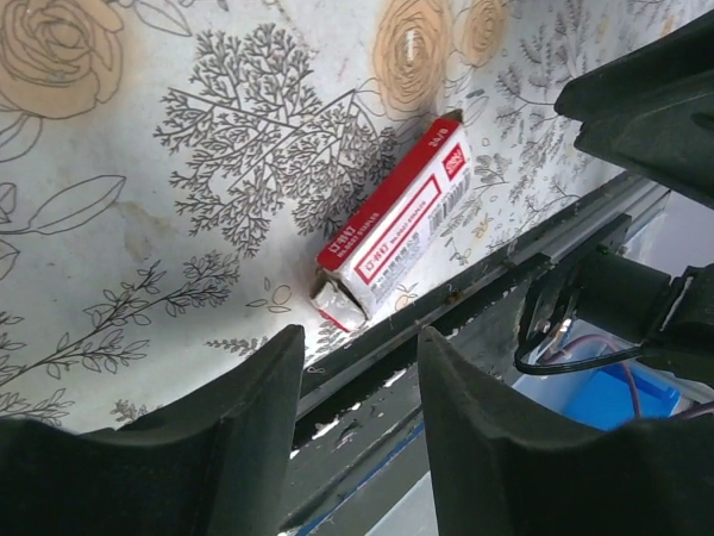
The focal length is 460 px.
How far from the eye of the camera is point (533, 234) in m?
0.313

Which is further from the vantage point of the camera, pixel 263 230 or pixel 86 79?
pixel 263 230

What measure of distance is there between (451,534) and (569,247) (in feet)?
1.054

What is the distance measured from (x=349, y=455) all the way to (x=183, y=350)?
0.130 m

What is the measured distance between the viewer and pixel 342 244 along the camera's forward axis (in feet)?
0.487

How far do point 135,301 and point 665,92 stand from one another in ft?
0.575

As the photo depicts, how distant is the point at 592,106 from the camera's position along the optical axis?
0.183 m

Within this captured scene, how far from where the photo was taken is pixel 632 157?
0.164m

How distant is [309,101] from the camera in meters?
0.130

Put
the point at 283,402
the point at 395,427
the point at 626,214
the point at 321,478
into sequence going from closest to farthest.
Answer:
the point at 283,402, the point at 321,478, the point at 395,427, the point at 626,214

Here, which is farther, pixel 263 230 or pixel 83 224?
pixel 263 230

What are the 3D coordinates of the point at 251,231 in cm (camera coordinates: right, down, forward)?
(-3.0, -1.0, 13.4)

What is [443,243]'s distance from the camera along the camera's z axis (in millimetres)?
216

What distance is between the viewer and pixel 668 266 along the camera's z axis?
652mm

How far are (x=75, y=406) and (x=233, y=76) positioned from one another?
9.0cm

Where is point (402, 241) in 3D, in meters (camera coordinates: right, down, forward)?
(0.016, -0.009, 0.157)

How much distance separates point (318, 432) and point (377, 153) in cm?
12.2

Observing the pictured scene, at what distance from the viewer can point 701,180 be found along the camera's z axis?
16.6cm

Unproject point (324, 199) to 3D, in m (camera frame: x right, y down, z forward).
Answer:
(-0.010, -0.022, 0.149)

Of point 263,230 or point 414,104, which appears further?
point 414,104

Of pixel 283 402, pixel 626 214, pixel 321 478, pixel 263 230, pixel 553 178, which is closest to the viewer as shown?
pixel 283 402

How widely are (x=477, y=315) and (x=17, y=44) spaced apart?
24.9cm

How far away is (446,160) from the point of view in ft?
0.519
